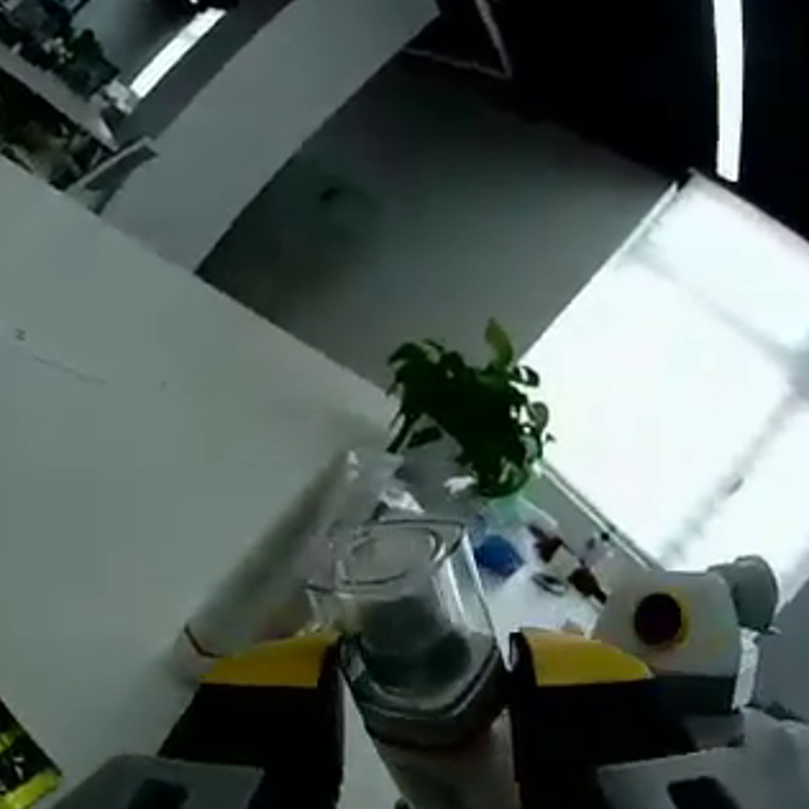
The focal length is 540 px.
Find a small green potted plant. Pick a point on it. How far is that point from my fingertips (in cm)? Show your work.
Where the fingertips would meet: at (420, 598), depth ≈ 12.4 cm
Small green potted plant: at (472, 410), depth ≈ 107.1 cm
Forward = object depth − fingertip depth = 107.1 − 12.4 = 94.7 cm
Right of the fingertips ≈ 8.4 cm
Down from the fingertips ≈ -0.7 cm
Straight-line distance = √(forward² + right² + down²) = √(94.7² + 8.4² + (-0.7)²) = 95.1 cm
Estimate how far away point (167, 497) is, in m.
0.414
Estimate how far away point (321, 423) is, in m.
0.964
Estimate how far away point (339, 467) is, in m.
0.242
